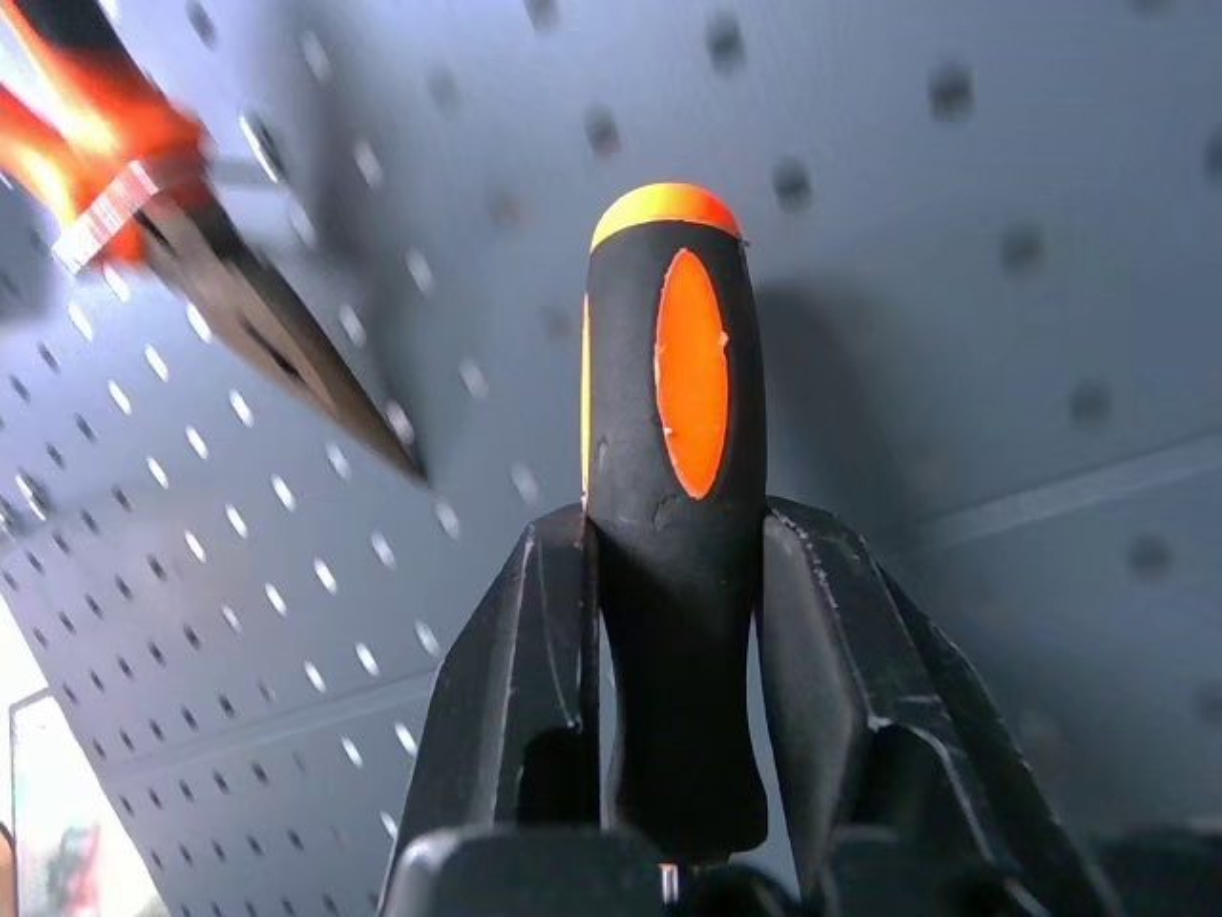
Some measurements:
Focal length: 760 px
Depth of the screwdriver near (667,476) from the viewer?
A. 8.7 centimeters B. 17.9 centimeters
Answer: A
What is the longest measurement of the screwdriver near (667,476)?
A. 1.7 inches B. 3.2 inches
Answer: B
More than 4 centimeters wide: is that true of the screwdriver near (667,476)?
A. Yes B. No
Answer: B
